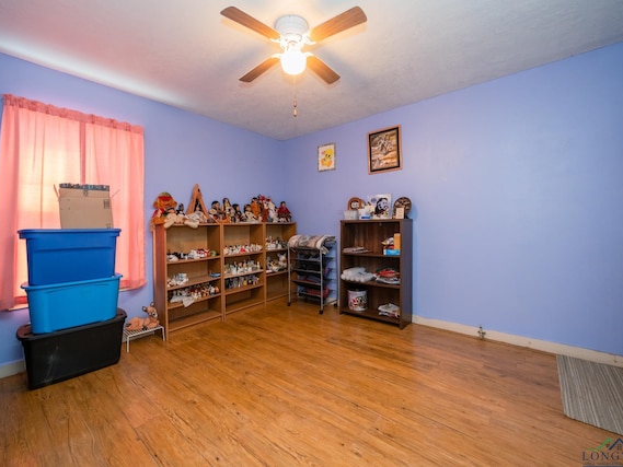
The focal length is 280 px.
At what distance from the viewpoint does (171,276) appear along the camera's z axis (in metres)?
3.20

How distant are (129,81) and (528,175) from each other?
3.91 meters

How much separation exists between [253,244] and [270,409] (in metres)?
2.56

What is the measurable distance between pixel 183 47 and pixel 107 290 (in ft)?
6.83

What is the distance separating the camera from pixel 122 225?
109 inches

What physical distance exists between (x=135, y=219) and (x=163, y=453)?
2.20 metres

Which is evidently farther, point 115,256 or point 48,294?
point 115,256

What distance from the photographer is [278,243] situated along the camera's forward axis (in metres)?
4.33

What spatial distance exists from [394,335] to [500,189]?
1.83 metres

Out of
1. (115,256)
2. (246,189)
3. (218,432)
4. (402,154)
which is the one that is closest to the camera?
(218,432)

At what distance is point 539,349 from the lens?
2.59m

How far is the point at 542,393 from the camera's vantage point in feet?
6.42

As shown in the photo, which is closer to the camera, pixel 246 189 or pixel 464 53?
pixel 464 53

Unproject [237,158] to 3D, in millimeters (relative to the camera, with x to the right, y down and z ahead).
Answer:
(-1091, -1100, 3996)

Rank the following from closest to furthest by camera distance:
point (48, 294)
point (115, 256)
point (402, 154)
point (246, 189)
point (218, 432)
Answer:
point (218, 432)
point (48, 294)
point (115, 256)
point (402, 154)
point (246, 189)

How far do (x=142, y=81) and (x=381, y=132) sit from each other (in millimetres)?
2696

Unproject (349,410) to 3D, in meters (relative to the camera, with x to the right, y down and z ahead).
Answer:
(0.25, 1.15, 1.79)

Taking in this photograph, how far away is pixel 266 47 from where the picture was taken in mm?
2195

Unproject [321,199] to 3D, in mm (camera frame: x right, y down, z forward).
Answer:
(145, -519, 4223)

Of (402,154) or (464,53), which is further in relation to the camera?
(402,154)

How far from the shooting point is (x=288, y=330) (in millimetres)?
3116

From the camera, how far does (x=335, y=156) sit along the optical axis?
4.03m

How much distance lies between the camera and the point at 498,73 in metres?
2.67
